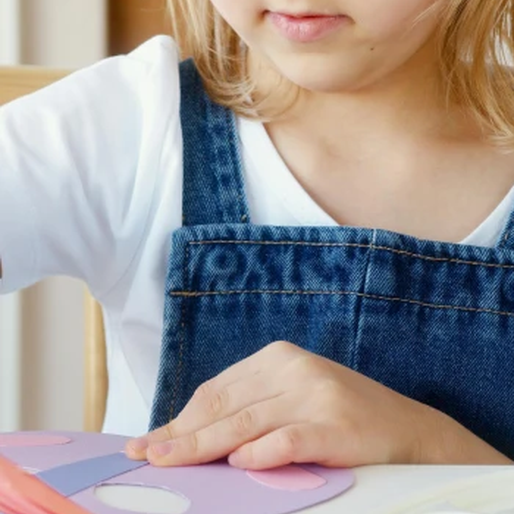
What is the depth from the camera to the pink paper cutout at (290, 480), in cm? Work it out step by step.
Edges: (249, 478), (325, 479)
Real size parallel to the image plane ~ 2.6 cm
Apparent size = sqrt((325 - 249)**2 + (479 - 478)**2) = 76 px
Focal length ~ 1260 px
Distance from the camera = focal length * real size / apparent size = 1260 * 2.6 / 76 = 43.1 cm
